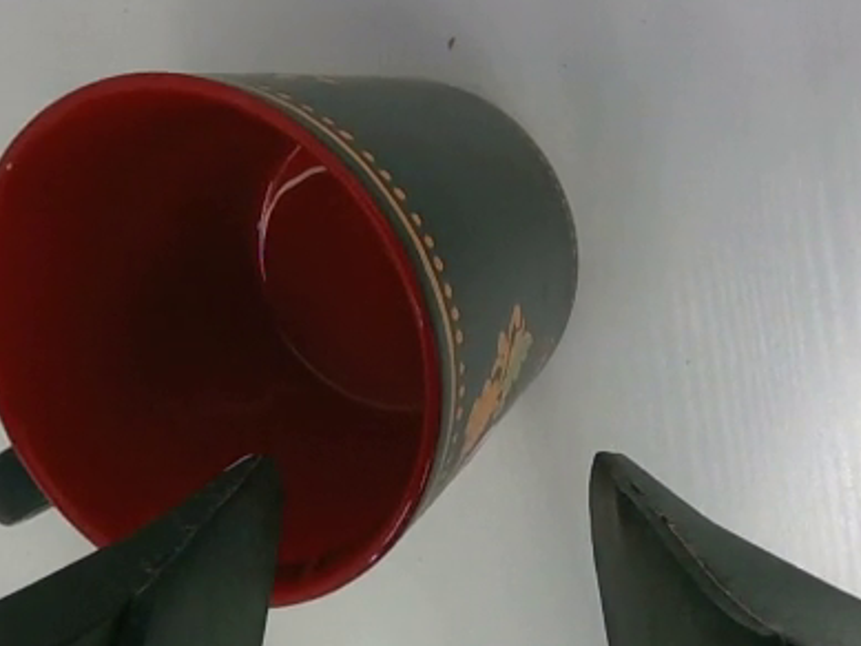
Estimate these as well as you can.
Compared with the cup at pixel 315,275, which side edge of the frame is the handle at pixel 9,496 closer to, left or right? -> left
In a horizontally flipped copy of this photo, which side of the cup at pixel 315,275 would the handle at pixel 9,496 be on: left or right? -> right
